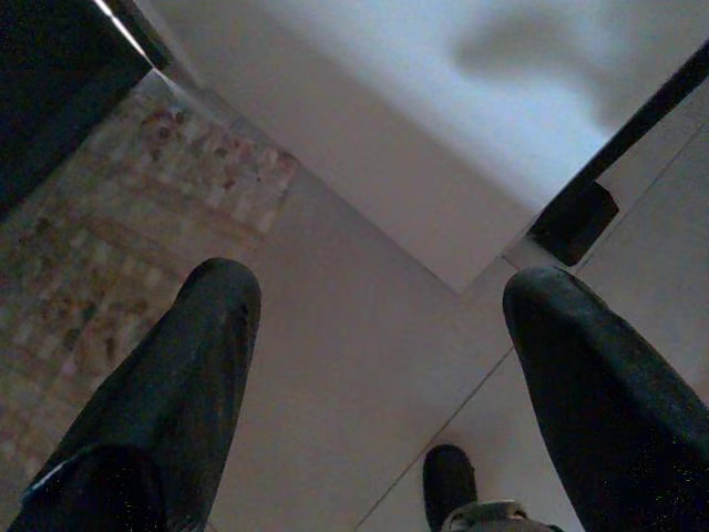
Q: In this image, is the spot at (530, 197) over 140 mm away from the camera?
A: yes
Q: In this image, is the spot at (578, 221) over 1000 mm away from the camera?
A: no
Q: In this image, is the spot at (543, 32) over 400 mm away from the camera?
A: no
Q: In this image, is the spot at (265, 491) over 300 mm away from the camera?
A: yes
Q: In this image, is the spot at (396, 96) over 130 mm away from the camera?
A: yes
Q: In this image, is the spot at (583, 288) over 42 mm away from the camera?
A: yes
